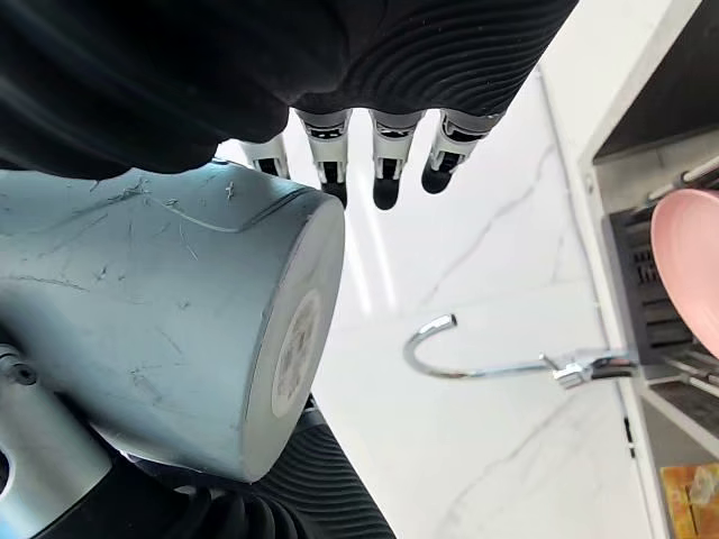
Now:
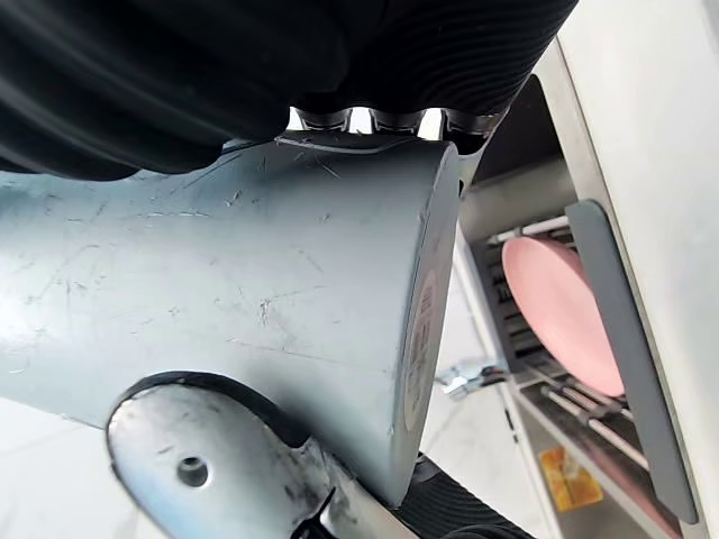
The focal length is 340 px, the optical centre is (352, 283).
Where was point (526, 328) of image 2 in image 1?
[671, 317]
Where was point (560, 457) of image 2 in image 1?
[688, 477]
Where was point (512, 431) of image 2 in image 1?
[630, 444]
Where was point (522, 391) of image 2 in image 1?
[653, 388]
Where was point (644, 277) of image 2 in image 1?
out of view
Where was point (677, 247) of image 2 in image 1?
out of view
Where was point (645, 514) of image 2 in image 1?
out of view
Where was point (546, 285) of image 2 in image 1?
[704, 253]
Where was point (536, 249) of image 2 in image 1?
[697, 204]
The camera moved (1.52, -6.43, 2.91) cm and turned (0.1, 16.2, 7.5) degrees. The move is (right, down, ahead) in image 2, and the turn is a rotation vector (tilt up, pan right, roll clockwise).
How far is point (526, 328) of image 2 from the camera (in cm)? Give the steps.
In image 1: (671, 317)
Lens distortion: small
Without the rotation = (671, 317) rotated by (-0.1, -16.2, -7.5) degrees = (527, 283)
Disparity in y = 283 - 328 = -45 px
Pixels from centre = 283 - 283 = 0 px
Depth = (focal length * move down - pixels from centre * move ahead) / disparity = (340 * (-6.43) - 0 * 2.91) / (-45) = (-2186.2 - 0) / (-45) = -2186.2 / (-45) = 48.6 cm
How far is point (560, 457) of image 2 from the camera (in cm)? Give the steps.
In image 1: (688, 477)
Lens distortion: too large to triangulate
Depth: about 55.1 cm
